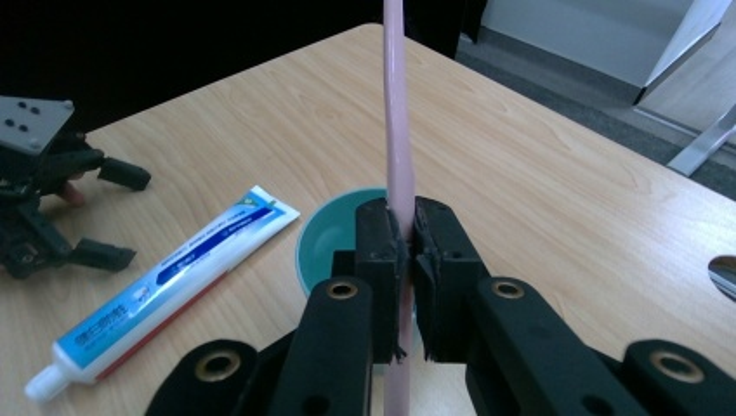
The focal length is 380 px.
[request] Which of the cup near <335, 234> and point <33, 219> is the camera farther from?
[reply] That's point <33, 219>.
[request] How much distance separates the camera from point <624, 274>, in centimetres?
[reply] Around 29.5 cm.
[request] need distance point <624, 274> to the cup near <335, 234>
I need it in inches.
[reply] About 9.2 in, straight-line.
